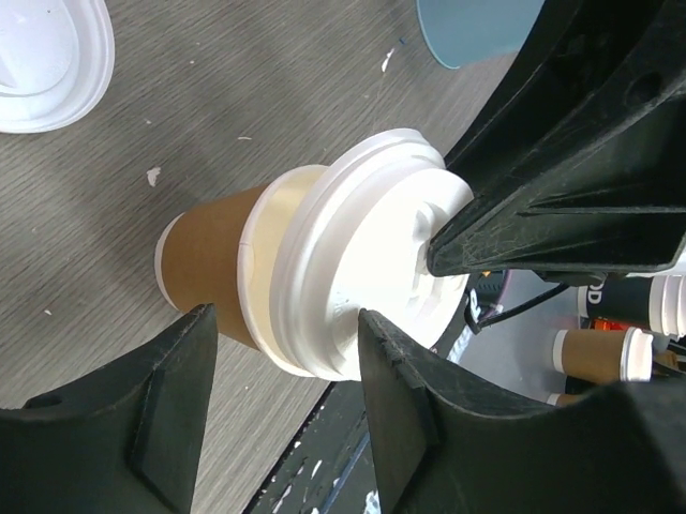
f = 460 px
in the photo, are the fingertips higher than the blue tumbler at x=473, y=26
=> No.
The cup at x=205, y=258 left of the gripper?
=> Yes
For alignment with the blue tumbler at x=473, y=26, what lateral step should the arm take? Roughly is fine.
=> 15 cm right, roughly.
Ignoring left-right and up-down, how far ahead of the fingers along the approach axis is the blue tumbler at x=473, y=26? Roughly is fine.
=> 32 cm forward.
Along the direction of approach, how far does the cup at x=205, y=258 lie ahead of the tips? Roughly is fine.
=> Around 4 cm forward.
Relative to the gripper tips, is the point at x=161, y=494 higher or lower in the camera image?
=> The point at x=161, y=494 is lower in the camera image.
